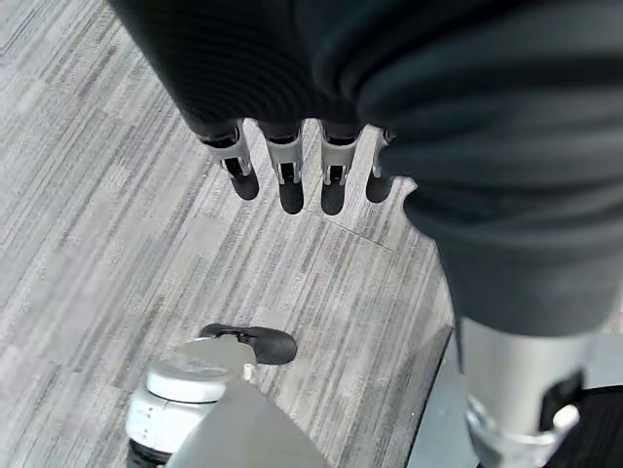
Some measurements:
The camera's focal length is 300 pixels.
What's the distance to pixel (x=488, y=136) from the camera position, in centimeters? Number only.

4.2

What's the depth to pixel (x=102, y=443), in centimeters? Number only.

52.2

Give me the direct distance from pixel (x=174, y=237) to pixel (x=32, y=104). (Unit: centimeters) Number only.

36.8

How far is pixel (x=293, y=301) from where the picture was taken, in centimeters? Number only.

58.5

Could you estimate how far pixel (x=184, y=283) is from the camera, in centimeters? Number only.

56.5

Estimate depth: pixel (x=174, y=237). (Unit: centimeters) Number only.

57.2

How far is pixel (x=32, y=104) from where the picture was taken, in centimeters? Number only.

56.5

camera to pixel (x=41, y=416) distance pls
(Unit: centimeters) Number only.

51.1

